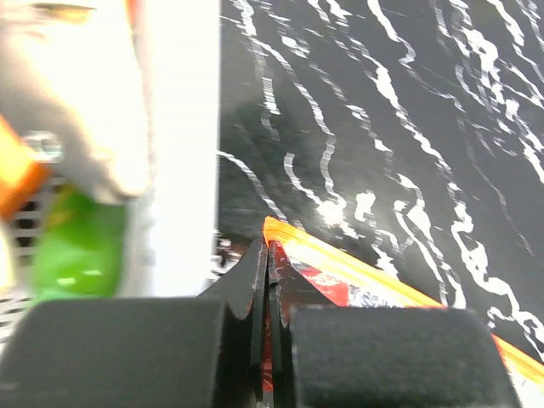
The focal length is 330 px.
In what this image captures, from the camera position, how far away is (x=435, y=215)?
257 mm

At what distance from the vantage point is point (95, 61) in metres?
0.102

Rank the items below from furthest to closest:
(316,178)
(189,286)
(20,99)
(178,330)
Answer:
(316,178) > (189,286) > (20,99) > (178,330)

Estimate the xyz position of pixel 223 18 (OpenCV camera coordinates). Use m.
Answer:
(-0.035, -0.135, 0.234)

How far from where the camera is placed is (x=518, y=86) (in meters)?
0.313

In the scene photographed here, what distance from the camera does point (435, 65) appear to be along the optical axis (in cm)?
28.6

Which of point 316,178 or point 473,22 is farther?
point 473,22

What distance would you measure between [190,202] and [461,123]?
0.776 ft

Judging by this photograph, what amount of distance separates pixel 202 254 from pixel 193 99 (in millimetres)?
100

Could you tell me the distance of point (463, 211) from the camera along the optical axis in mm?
266

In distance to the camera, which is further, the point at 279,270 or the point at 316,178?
the point at 316,178

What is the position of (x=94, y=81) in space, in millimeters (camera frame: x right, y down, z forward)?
(-55, -39, 102)

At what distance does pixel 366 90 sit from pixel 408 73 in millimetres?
47

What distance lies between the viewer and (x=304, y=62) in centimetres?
24.7

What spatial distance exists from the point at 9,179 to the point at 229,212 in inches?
4.40

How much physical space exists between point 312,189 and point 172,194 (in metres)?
0.093

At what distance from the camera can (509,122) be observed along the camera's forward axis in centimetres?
30.0

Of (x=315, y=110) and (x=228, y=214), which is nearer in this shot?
(x=228, y=214)

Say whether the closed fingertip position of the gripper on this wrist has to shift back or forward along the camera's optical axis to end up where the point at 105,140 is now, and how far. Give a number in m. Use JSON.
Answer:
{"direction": "back", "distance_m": 0.048}

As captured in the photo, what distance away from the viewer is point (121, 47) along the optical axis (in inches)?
4.29

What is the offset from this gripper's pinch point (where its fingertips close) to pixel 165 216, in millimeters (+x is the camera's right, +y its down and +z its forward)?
(-62, -14, 46)

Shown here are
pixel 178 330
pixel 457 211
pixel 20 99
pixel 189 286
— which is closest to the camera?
pixel 178 330

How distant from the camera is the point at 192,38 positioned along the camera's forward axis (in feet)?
0.724

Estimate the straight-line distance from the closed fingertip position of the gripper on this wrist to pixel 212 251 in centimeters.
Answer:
6.5

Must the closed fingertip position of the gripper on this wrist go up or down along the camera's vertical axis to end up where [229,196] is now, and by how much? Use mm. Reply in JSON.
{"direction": "up", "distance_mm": 26}

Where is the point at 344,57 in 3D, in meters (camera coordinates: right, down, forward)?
(0.056, -0.118, 0.259)

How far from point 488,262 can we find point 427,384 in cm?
28.4
